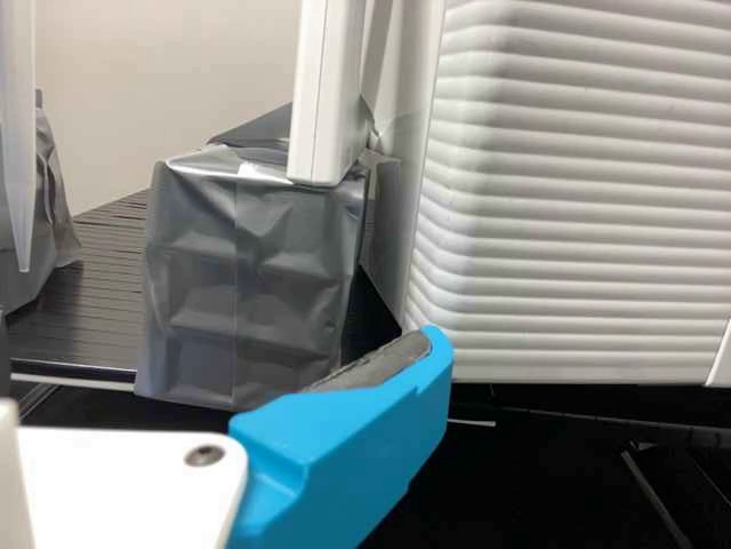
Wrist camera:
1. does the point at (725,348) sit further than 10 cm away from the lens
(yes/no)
yes
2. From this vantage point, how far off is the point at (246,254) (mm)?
205 mm
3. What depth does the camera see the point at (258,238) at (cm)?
20.2 cm
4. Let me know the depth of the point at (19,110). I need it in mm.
197 mm
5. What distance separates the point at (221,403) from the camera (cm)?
23.2 cm
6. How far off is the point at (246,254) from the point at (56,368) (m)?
0.137 m
